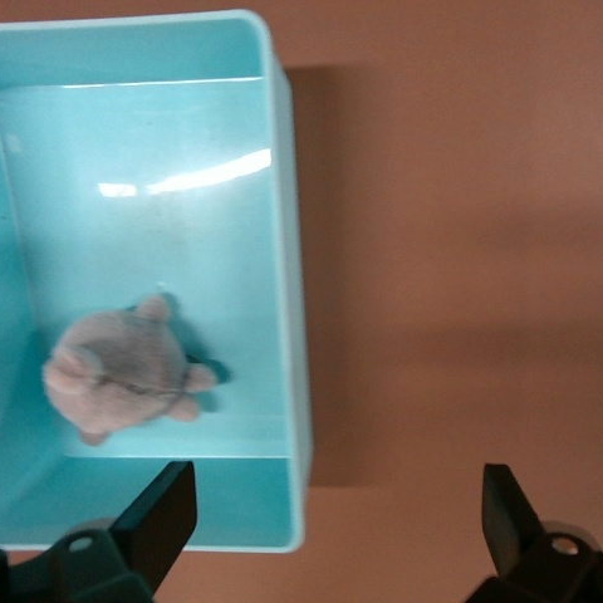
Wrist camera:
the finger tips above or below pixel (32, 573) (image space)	above
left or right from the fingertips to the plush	left
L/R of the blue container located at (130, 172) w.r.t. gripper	left
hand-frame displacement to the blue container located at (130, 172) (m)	left 0.169; up 0.145; forward 0.211
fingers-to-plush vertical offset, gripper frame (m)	up 0.005
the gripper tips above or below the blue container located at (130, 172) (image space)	below
